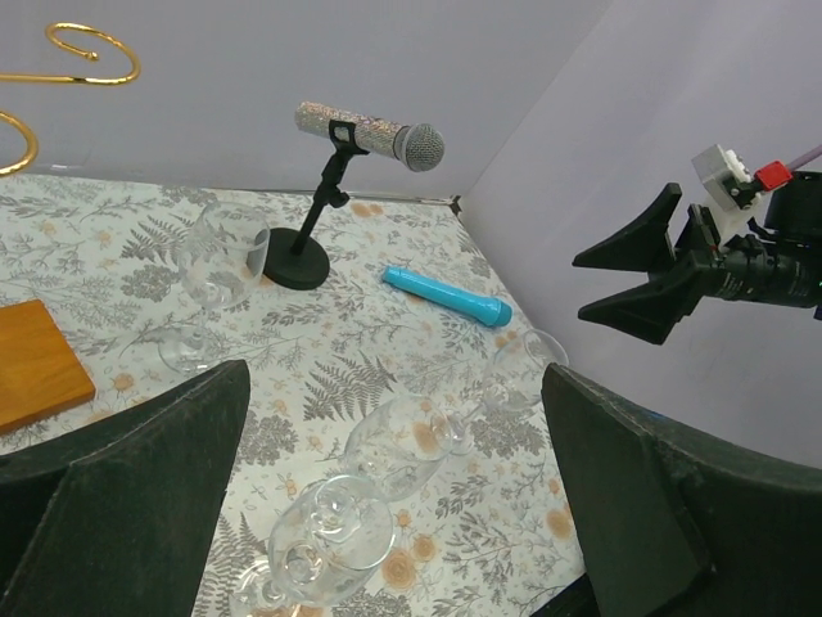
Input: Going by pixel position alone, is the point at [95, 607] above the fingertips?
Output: No.
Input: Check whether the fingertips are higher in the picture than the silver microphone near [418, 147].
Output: No.
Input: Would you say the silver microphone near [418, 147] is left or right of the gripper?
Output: Right.
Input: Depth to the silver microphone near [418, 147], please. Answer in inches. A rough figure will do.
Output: Around 21 inches.
